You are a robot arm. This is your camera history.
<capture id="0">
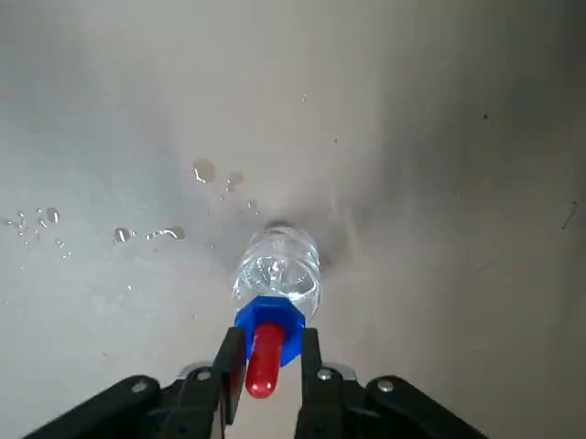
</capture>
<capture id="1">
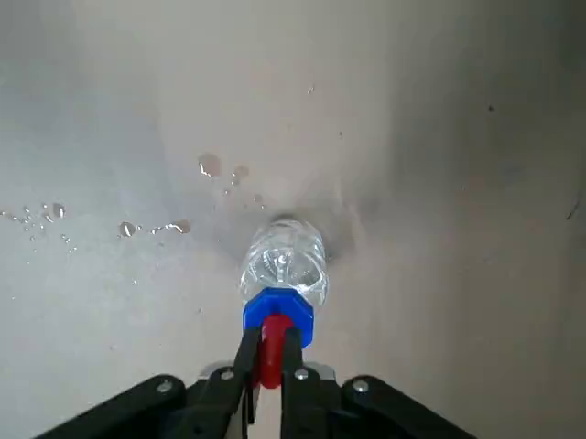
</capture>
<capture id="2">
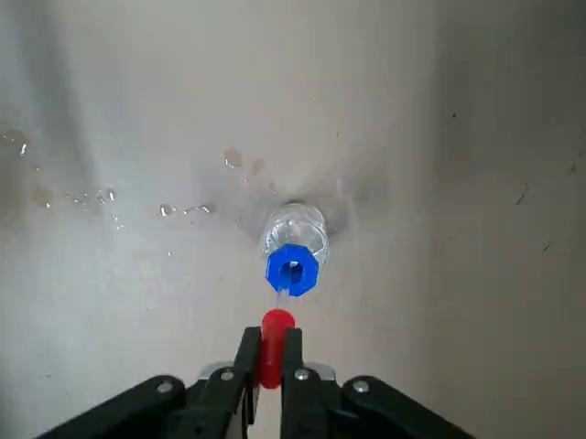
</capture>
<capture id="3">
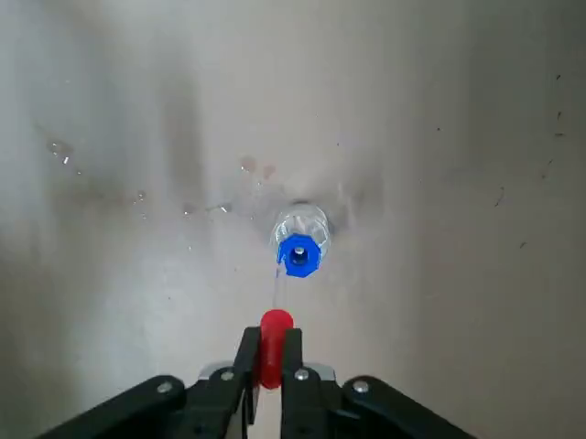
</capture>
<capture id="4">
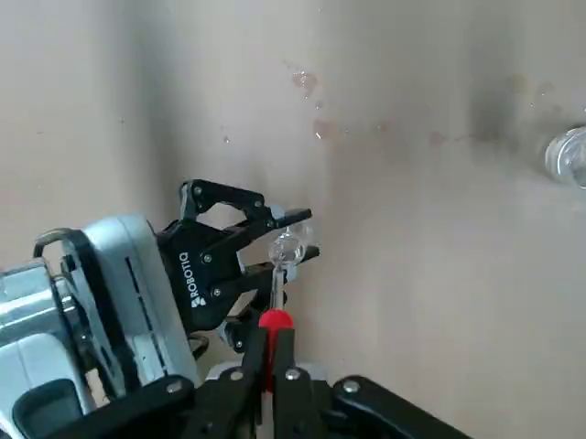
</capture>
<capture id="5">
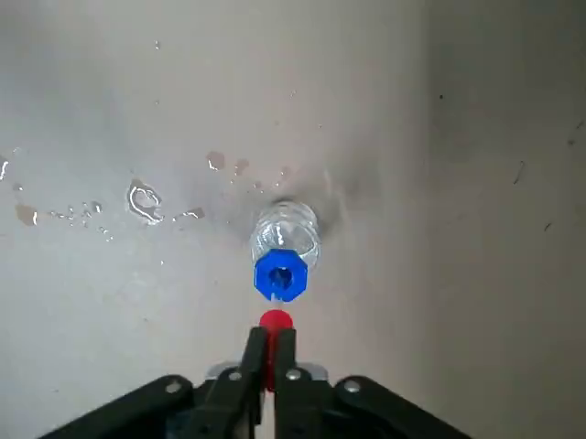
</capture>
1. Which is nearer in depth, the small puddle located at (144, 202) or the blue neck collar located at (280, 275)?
the blue neck collar
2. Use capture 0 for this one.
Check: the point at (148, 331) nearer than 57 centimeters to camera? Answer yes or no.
yes
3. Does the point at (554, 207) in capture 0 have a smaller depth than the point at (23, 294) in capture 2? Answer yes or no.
yes
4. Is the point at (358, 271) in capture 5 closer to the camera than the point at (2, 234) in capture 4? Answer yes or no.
yes
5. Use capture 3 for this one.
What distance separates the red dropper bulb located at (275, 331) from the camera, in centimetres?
15.1 centimeters
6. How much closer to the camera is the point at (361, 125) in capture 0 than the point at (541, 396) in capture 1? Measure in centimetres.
5.4 centimeters
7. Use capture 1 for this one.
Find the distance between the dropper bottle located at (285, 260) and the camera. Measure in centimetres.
21.1 centimeters
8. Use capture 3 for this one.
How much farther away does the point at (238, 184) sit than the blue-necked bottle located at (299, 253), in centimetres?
8.7 centimeters
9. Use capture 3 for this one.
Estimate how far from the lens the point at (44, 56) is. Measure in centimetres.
37.4 centimeters
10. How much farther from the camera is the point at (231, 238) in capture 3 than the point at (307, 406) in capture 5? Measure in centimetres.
31.3 centimeters
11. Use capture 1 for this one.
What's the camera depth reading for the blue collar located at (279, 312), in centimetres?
17.3 centimeters
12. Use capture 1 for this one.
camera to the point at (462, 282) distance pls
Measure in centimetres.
27.7 centimeters
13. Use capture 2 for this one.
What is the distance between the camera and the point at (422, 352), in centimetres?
36.9 centimeters
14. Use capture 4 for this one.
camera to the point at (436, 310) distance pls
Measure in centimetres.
41.6 centimeters
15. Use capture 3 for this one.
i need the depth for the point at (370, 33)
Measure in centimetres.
34.7 centimeters
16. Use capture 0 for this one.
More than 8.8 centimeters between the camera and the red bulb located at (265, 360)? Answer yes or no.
yes
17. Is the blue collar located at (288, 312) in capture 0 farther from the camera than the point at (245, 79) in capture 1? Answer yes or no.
no
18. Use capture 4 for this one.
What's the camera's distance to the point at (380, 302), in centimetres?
44.0 centimeters
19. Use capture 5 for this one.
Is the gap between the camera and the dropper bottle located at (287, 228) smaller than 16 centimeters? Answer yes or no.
no
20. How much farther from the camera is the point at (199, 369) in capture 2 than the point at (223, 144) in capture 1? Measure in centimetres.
13.1 centimeters
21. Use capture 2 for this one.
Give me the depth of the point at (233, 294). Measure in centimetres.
36.3 centimeters
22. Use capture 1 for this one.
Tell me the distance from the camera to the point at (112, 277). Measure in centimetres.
29.0 centimeters
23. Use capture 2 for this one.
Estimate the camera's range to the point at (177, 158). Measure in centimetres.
33.2 centimeters
